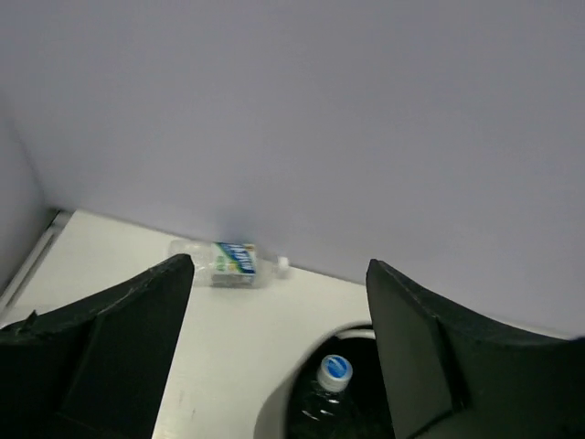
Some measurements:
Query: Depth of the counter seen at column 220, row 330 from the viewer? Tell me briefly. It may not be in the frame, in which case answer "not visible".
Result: About 0.565 m.
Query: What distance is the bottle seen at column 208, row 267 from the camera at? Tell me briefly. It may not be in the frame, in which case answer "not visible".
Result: Approximately 0.573 m.
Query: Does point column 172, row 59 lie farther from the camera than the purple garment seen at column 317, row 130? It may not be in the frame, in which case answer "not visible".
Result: not visible
